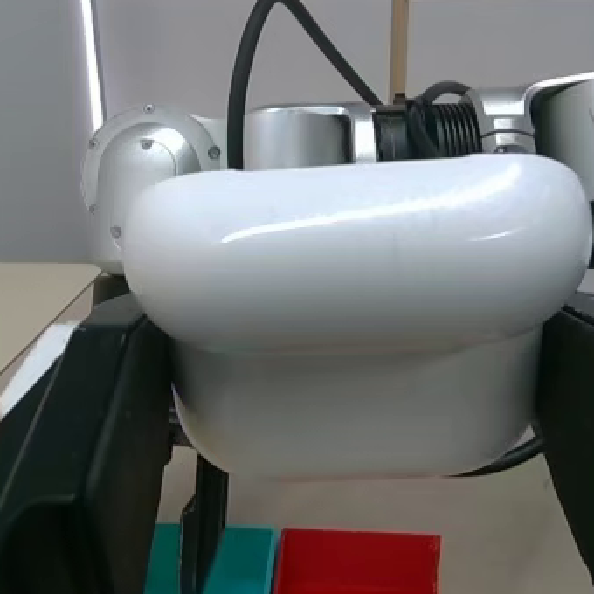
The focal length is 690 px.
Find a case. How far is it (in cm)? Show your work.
Pixel: (353, 289)
Opposite edges: (167, 334), (560, 309)
Size in the image = √((560 - 167)² + (334 - 309)²) = 394 px
Physical size ≈ 4.5 cm
Depth = focal length · physical size / size in the image = 690 · 4.5 / 394 = 7.9 cm
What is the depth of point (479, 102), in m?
0.277
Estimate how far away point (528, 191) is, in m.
0.075
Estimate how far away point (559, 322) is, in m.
0.087
